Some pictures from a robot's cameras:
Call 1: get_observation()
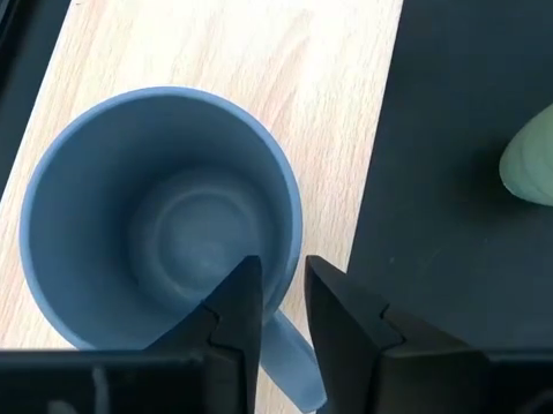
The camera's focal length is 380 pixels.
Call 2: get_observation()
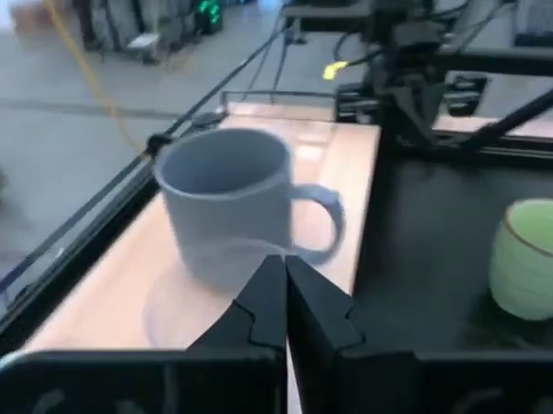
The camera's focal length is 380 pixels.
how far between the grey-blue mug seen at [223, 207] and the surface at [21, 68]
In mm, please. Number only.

5175

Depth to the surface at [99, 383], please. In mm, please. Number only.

34

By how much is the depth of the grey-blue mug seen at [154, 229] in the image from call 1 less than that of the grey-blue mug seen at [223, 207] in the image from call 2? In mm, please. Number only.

39

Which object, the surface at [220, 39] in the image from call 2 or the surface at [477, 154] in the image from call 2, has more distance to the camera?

surface at [220, 39] in the image from call 2

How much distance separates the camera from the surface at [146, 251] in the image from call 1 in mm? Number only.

165

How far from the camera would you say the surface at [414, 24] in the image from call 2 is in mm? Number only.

445

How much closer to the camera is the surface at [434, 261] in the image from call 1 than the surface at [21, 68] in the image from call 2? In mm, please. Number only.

3801

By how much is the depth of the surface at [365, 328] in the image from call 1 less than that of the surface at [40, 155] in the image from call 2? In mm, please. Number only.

2456

